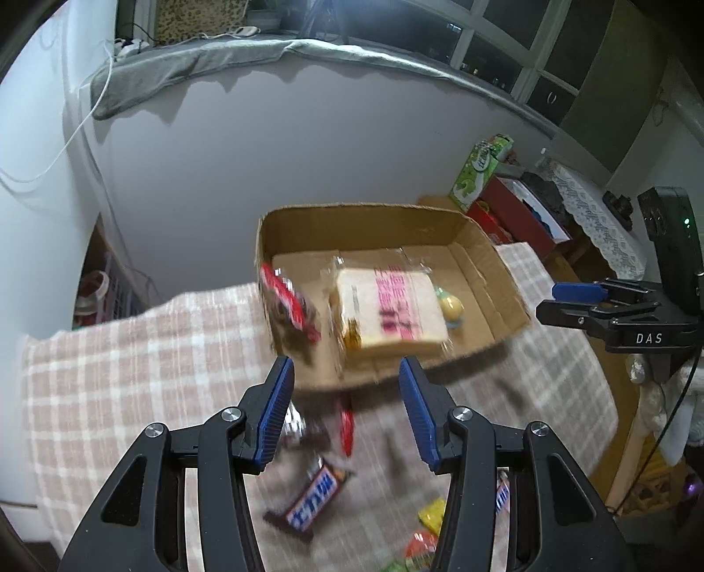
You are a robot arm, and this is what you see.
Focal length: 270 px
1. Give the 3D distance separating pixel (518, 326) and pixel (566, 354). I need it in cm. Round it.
about 17cm
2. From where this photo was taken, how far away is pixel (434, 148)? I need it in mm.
about 700mm
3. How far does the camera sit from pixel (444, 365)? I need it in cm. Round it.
about 26cm
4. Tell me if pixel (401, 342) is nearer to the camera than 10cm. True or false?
false
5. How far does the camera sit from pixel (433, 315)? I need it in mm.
about 247mm
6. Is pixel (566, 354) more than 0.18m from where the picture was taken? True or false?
true
